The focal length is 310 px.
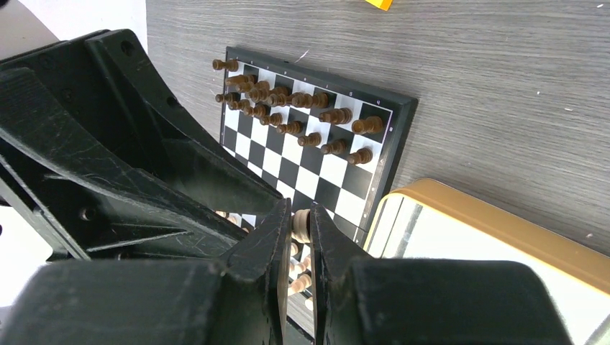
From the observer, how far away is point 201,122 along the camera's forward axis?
0.540 meters

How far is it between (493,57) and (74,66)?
0.885 ft

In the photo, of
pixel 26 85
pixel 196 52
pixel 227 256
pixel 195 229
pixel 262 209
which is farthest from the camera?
pixel 196 52

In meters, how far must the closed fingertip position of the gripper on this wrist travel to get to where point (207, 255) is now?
0.051

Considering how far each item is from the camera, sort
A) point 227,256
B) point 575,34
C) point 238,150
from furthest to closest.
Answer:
1. point 238,150
2. point 575,34
3. point 227,256

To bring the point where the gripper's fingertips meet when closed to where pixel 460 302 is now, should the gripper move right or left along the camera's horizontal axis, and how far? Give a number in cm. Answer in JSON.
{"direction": "right", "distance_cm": 1.9}

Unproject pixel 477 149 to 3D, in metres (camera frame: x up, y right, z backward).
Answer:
(0.020, 0.142, -0.257)

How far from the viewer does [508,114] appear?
238 mm

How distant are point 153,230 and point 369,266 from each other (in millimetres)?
133

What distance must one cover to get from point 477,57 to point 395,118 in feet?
0.259

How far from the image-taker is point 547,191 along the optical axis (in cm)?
23.1

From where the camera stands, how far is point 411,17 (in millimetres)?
272

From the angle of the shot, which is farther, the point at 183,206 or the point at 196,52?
the point at 196,52

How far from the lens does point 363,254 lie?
0.085m

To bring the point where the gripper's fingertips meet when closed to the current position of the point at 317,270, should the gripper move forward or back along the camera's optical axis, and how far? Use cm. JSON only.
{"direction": "back", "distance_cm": 6.3}

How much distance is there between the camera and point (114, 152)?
0.502 ft

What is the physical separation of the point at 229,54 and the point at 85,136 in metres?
0.342

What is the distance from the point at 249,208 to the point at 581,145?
229 millimetres

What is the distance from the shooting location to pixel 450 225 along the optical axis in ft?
0.926

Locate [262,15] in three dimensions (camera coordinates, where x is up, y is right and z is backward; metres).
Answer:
(0.201, -0.057, -0.393)

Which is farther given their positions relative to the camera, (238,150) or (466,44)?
(238,150)

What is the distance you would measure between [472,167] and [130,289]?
0.280 meters

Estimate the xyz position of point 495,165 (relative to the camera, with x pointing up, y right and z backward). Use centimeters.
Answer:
(0.6, 15.3, -25.1)

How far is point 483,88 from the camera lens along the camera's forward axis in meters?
0.246

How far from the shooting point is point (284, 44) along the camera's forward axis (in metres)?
0.378

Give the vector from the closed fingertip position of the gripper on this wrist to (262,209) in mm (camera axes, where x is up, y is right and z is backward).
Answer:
(-3, -21, -20)

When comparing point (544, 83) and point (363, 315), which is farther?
point (544, 83)
